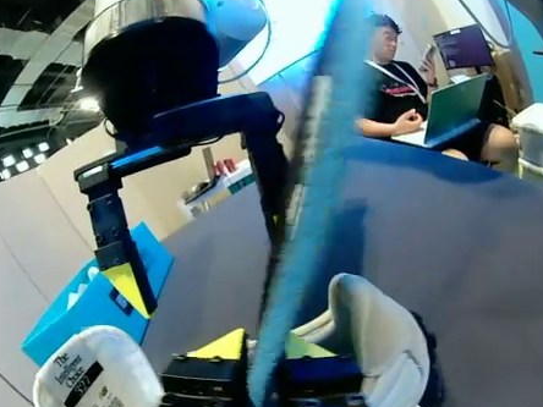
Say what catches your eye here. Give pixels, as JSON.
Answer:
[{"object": "insole", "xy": [303, 213]}]

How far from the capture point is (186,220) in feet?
8.396

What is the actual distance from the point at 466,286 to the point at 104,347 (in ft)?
0.922

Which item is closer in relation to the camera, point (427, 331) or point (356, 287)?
point (356, 287)

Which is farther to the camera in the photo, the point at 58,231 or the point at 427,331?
the point at 58,231

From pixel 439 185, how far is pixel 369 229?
13.4 cm

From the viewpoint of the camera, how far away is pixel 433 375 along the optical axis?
0.427 feet

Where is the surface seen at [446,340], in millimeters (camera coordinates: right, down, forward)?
(141, 103, 148)

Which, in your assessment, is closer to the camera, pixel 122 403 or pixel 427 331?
pixel 122 403

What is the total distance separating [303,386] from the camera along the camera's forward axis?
2.64 inches

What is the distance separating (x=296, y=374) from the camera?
0.071 meters

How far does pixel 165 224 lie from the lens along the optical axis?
8.407 ft

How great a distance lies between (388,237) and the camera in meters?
0.302

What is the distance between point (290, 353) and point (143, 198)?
271.9cm

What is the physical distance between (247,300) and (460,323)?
27.0 centimetres

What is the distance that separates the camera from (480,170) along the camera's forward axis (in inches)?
11.68

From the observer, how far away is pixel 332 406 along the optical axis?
0.192ft

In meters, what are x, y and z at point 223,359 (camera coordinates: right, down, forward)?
(-0.018, 0.057, 0.082)
